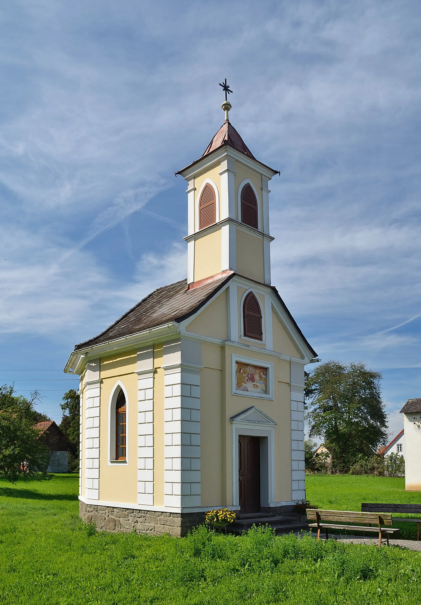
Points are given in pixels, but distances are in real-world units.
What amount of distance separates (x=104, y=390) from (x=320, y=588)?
33.6 feet

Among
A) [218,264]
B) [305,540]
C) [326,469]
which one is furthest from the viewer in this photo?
[326,469]

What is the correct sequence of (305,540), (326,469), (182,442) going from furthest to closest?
(326,469) > (182,442) > (305,540)

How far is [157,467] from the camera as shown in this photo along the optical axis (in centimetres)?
1429

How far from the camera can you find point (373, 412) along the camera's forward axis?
1983 inches

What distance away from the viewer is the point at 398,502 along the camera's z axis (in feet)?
71.0

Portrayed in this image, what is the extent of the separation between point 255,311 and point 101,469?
22.3ft

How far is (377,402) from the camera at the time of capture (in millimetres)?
50719

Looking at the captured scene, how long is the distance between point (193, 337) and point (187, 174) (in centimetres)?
668

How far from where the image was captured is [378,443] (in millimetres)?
51125

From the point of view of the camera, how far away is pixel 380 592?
25.8ft

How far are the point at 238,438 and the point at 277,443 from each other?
1.68 metres

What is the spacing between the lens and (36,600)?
8.38 m

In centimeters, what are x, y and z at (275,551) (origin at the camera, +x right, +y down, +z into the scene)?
(122, 466, 1015)

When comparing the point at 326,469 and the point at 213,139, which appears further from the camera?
the point at 326,469

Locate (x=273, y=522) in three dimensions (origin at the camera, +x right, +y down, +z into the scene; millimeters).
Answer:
(1725, 6028, 14867)

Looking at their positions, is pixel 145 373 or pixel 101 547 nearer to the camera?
pixel 101 547

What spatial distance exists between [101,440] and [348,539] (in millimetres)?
7826

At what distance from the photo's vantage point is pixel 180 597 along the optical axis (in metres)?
8.29

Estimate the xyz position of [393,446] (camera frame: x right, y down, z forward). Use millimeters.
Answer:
(21725, 17177, 64375)

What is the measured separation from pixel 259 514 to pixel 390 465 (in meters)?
31.9

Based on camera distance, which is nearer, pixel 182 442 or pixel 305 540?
pixel 305 540

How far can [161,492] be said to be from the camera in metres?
14.0
